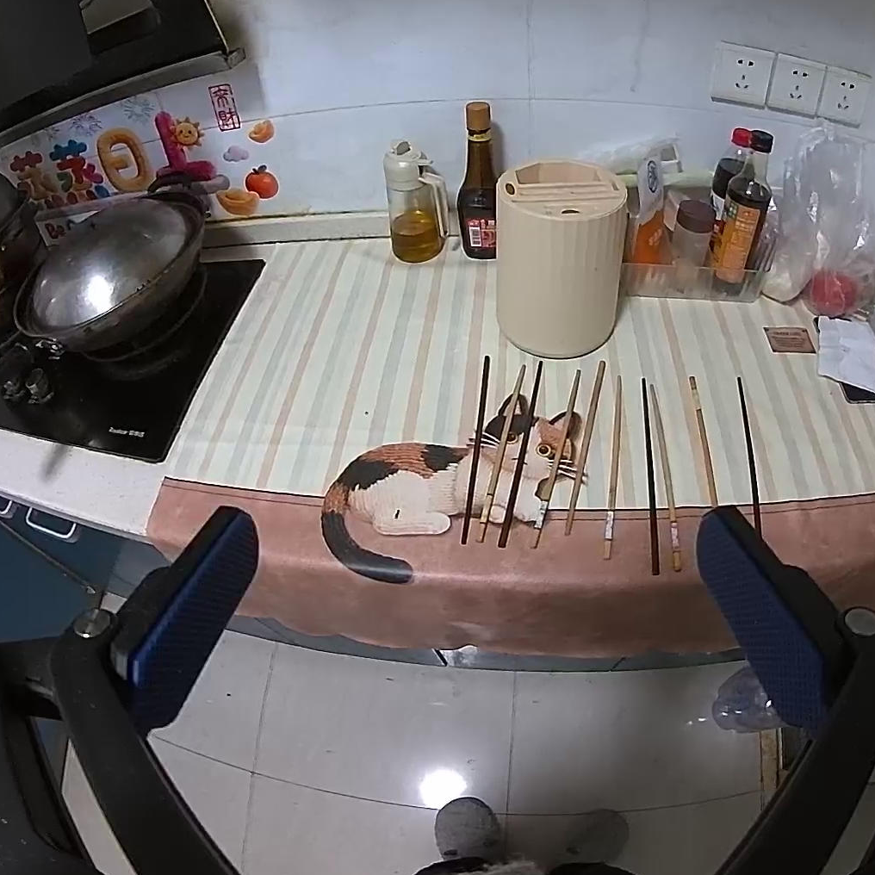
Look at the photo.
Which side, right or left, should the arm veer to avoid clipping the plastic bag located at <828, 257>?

left

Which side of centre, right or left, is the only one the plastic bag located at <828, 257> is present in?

right

